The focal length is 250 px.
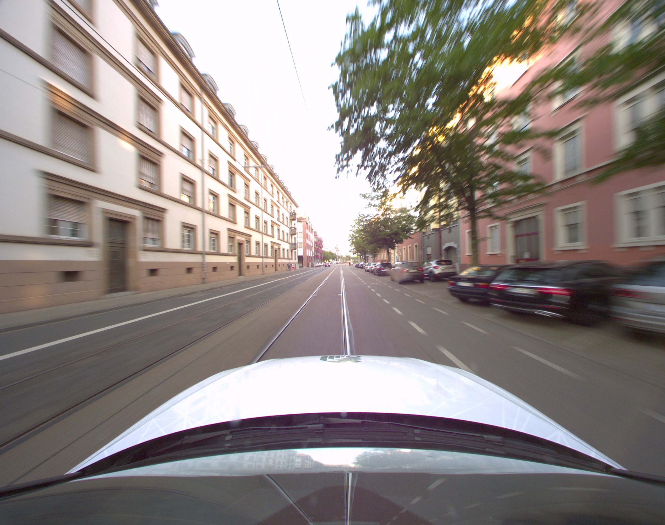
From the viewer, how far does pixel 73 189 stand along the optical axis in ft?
32.1

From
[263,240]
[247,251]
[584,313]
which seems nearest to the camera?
[584,313]

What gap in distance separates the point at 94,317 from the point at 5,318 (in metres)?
2.15

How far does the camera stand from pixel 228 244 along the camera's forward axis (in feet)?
76.1

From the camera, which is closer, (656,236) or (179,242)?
(656,236)

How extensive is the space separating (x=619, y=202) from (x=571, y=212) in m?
2.17

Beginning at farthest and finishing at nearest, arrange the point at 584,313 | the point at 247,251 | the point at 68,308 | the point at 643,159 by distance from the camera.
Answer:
1. the point at 247,251
2. the point at 68,308
3. the point at 584,313
4. the point at 643,159

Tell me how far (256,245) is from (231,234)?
24.9 ft

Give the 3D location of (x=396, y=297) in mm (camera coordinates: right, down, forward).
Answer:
(2550, 1563, 10755)

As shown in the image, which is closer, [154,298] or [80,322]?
[80,322]

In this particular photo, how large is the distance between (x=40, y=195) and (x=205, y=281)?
11.0 m

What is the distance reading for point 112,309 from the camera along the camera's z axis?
919 cm

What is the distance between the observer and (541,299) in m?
5.61

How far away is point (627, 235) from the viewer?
9.40 m

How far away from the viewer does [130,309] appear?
904 centimetres

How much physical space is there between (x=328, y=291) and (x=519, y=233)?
12.7 meters

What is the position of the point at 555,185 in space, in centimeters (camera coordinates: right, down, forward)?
(1073, -366, 1223)

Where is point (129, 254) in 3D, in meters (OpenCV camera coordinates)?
(-10.45, -0.33, 12.51)

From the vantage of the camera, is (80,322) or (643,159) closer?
(643,159)

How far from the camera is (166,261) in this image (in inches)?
590

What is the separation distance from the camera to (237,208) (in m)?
25.4

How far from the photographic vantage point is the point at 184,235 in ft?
56.4

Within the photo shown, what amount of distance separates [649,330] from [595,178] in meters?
2.95
